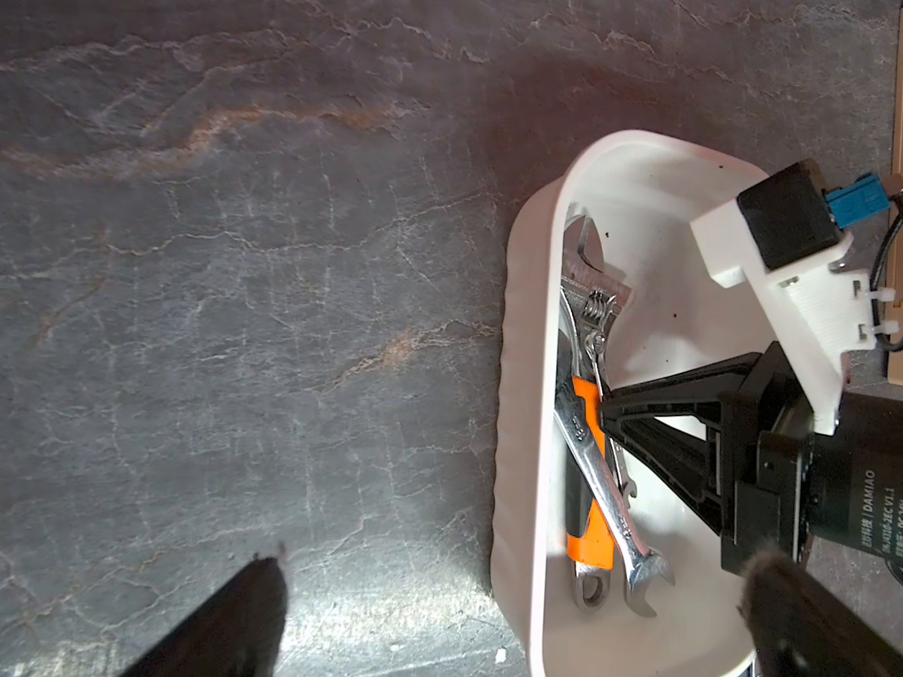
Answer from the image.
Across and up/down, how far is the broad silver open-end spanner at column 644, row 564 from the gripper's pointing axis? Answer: Right 2.9 in and down 6.2 in.
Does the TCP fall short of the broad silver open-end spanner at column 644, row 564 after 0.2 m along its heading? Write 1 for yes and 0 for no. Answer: 0
